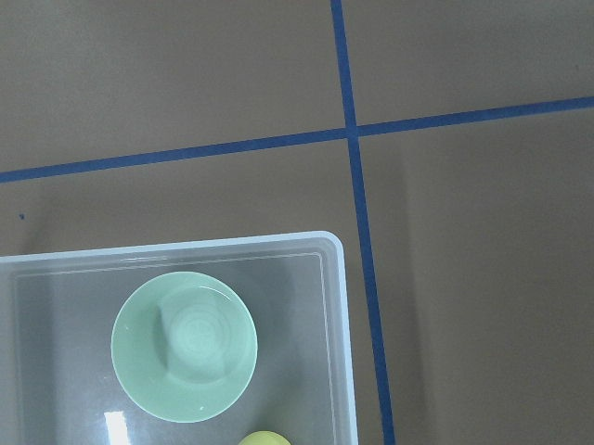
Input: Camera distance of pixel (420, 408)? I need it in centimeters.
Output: 37.6
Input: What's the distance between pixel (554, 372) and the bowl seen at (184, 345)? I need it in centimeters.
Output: 32.5
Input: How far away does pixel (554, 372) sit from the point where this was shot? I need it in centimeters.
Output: 37.0
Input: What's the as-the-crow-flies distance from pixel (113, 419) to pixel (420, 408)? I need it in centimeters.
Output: 27.6
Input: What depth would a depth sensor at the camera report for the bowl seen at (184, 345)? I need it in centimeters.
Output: 39.0
